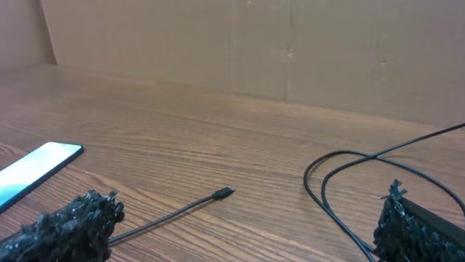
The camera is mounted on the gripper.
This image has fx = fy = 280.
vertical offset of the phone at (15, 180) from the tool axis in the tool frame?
Move 7.2 inches down.
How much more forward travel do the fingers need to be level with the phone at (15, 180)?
9.2 inches from the fingertips.
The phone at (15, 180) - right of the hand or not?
no
